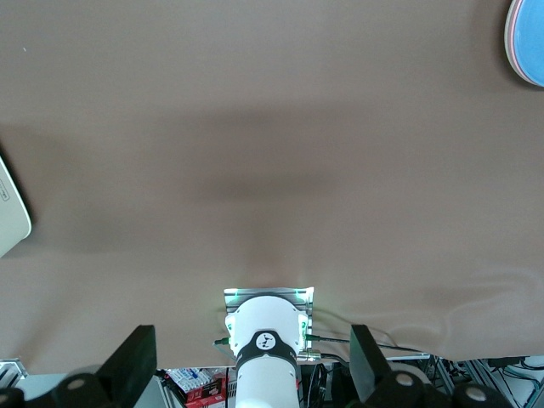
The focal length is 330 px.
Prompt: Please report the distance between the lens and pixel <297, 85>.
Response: Estimated at 51 cm.

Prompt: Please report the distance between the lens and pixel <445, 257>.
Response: Estimated at 68 cm.

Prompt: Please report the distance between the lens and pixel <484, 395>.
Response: Estimated at 9 cm.

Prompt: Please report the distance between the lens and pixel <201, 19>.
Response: Estimated at 46 cm.

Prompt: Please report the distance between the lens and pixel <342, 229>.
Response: Estimated at 64 cm.

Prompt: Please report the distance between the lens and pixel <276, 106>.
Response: Estimated at 52 cm.

